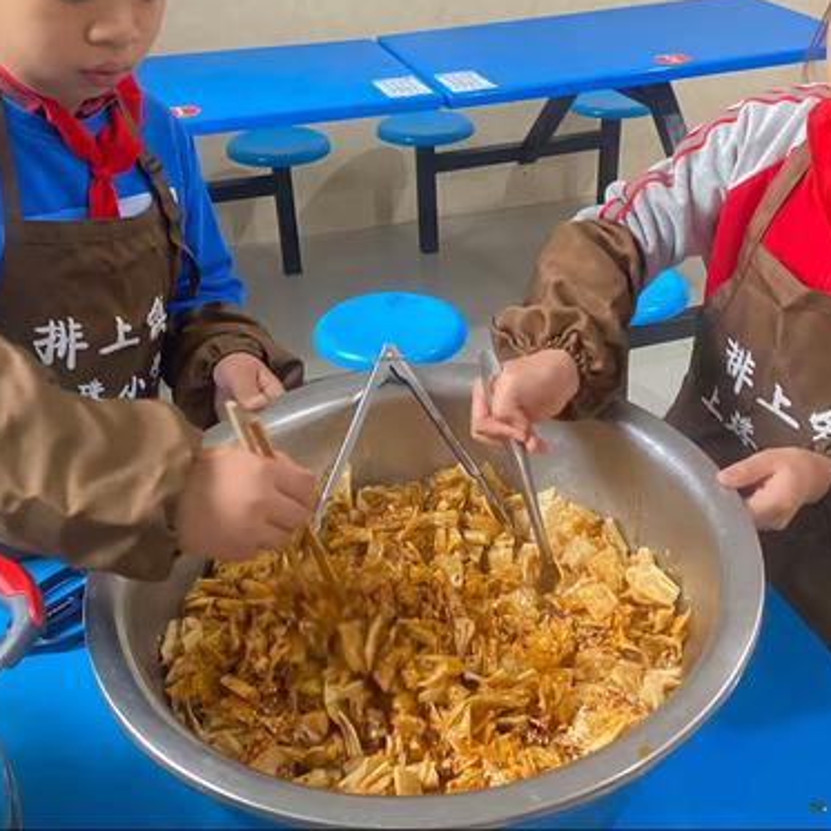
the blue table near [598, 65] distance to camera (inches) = 130
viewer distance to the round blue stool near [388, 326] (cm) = 264
